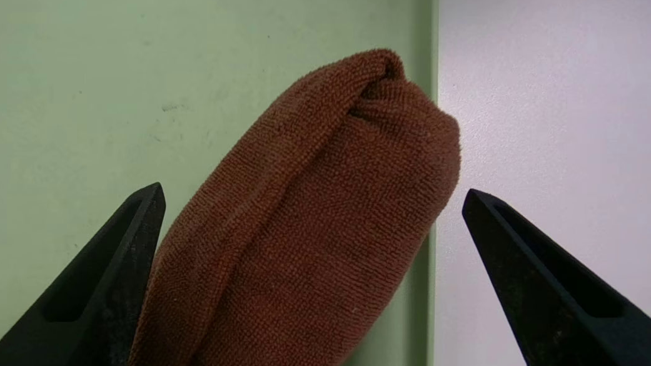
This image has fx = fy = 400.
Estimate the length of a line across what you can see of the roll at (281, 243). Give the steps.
Real size ~ 7.1 cm
Edge pixels: (204, 183), (377, 318)
Size in the image = sqrt((377 - 204)**2 + (318 - 183)**2) = 219 px
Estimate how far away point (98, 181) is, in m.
0.172
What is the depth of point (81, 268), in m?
0.087
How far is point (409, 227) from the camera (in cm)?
11.7
